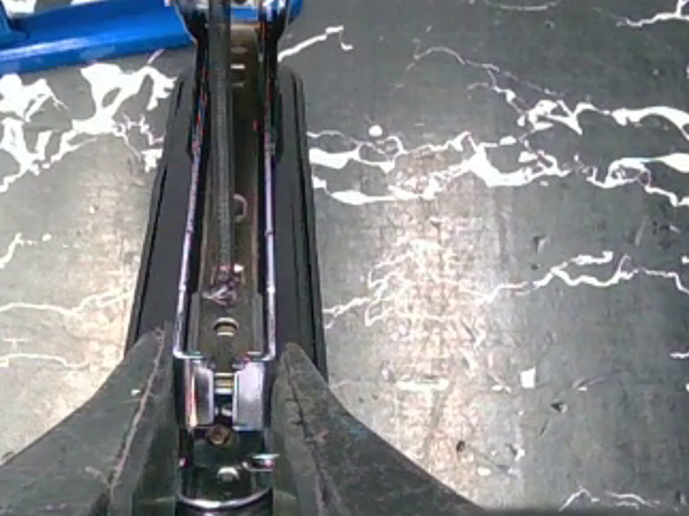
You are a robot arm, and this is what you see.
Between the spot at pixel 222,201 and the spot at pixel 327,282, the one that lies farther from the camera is the spot at pixel 327,282.
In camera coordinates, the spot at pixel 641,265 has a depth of 30 centimetres.
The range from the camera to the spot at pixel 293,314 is 14 centimetres.
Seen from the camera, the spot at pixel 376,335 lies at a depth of 28 centimetres.
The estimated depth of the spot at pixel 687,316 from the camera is 30 centimetres.
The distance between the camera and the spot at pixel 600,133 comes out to 31 centimetres.
